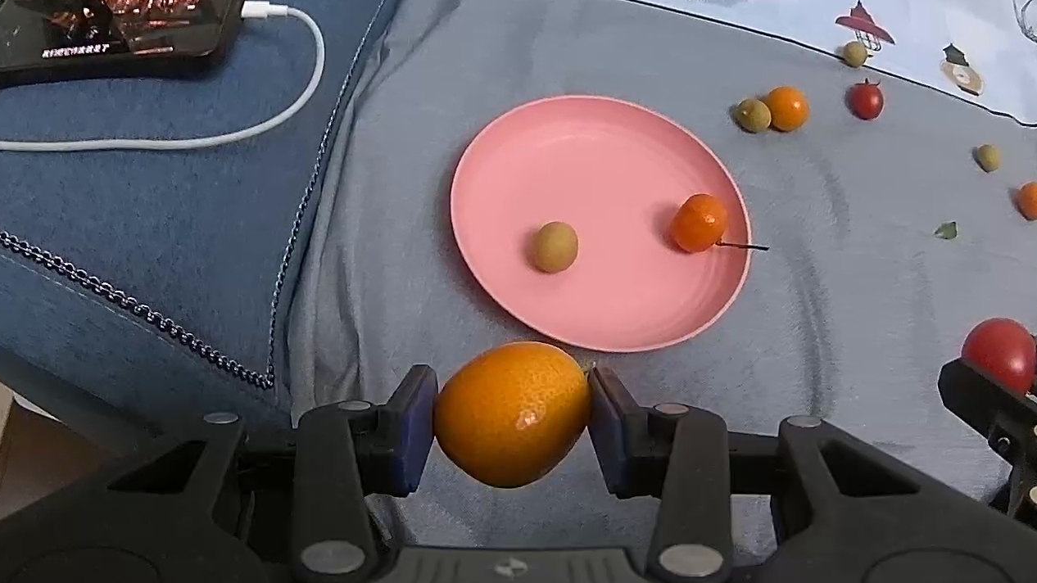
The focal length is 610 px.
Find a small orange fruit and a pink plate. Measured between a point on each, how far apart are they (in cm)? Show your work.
Small orange fruit: at (506, 419), depth: about 12.8 cm
Pink plate: at (597, 164), depth: about 43.1 cm
Offset in the image plane: about 10.8 cm
Depth offset = 43.1 - 12.8 = 30.3 cm
Total distance = sqrt(offset in the image plane^2 + depth offset^2) = sqrt(10.8^2 + 30.3^2) = 32.2 cm
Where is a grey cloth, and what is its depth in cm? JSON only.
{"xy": [843, 327], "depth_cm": 38.2}
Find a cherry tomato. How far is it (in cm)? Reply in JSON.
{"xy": [1003, 349], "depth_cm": 15.0}
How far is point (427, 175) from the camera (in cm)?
40.4
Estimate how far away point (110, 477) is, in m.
0.068
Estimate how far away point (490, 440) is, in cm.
12.7
